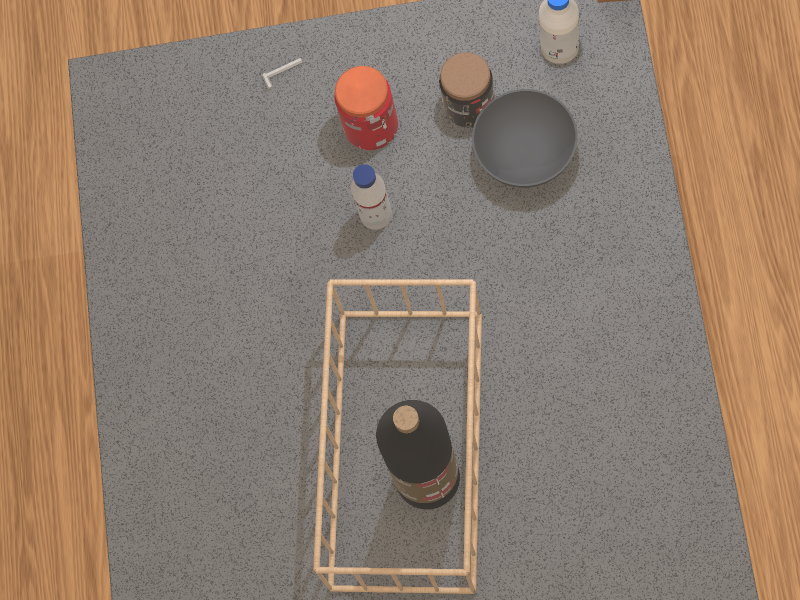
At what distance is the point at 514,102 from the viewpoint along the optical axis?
2.611m

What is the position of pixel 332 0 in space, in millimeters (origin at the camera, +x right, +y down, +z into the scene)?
(-138, -611, 3765)

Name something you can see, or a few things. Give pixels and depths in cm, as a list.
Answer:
- hex key [277, 71]: 269.5 cm

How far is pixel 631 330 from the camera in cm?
252.4

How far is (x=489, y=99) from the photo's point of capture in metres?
2.588

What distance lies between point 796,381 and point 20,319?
58.75 inches

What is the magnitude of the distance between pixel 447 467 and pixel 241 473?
329 mm

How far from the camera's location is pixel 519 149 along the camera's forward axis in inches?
103.20

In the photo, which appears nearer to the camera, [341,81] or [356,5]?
[341,81]

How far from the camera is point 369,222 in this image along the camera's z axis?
2.584 m

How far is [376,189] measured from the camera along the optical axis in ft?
8.199

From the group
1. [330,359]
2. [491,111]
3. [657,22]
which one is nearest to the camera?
[330,359]

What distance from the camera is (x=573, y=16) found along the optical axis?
255.7 centimetres

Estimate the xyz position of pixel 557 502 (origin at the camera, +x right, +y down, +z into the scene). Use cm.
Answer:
(21.0, 27.0, 245.8)

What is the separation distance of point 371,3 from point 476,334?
144.8cm

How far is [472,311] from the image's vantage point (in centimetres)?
240.4

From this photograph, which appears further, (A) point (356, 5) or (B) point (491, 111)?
(A) point (356, 5)

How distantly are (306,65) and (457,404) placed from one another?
56.3 cm
